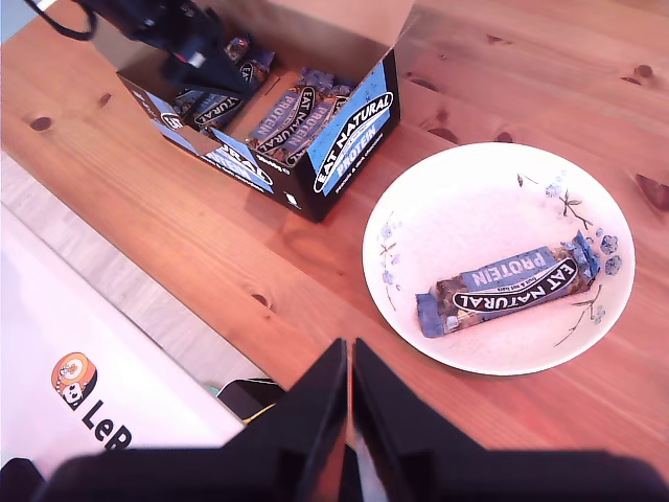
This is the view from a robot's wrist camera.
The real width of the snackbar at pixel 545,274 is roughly 3.8 centimeters.
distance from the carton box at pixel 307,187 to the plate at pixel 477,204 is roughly 14.5 centimeters
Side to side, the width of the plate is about 19.1 centimeters.
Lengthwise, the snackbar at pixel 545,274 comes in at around 13.3 centimeters.
